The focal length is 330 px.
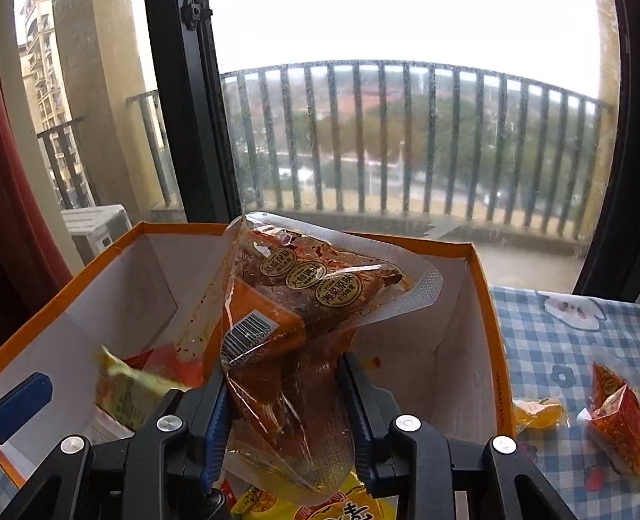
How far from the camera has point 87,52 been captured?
1.489 m

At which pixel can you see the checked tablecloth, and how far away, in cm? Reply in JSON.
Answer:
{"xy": [555, 345], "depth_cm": 27.0}

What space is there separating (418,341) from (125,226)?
1.541m

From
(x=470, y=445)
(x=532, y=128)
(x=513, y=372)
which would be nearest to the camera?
(x=470, y=445)

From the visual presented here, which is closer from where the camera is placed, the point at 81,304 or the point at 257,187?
the point at 81,304

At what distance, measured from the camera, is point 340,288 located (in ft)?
0.346

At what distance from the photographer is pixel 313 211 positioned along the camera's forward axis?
2.024ft

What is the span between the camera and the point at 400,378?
25.1cm

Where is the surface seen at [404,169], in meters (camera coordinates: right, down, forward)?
(0.145, -0.154, 0.530)

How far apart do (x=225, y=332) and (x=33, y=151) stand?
4.073ft

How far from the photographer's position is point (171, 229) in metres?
0.274

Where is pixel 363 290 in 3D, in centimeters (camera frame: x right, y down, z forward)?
(1.4, 1.0, 10.2)

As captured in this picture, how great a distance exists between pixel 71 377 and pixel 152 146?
238.9 cm

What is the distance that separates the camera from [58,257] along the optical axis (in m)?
0.659

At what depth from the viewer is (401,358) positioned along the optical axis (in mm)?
269

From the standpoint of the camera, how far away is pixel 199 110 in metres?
0.475

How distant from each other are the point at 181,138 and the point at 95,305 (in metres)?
0.366

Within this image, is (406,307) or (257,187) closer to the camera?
(406,307)
